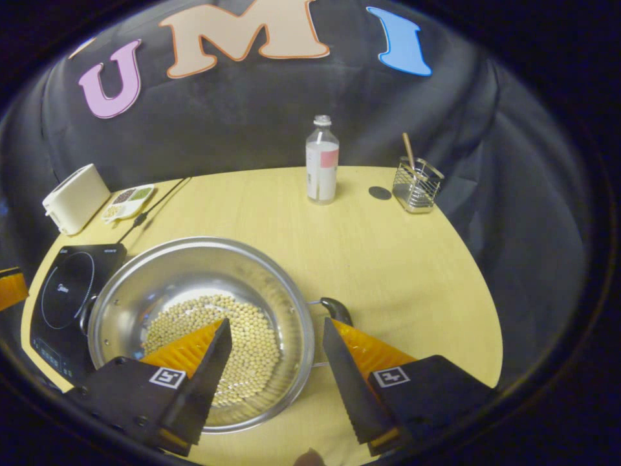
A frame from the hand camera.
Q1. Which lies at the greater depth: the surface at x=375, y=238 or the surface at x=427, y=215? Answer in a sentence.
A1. The surface at x=427, y=215, it's more distant.

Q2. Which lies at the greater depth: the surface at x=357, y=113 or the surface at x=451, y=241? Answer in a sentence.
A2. The surface at x=357, y=113, it's more distant.

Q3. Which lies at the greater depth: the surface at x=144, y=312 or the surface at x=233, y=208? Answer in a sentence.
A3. The surface at x=233, y=208, it's more distant.

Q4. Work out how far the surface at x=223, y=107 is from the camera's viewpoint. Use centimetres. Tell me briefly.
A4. 37.6 centimetres from the camera.

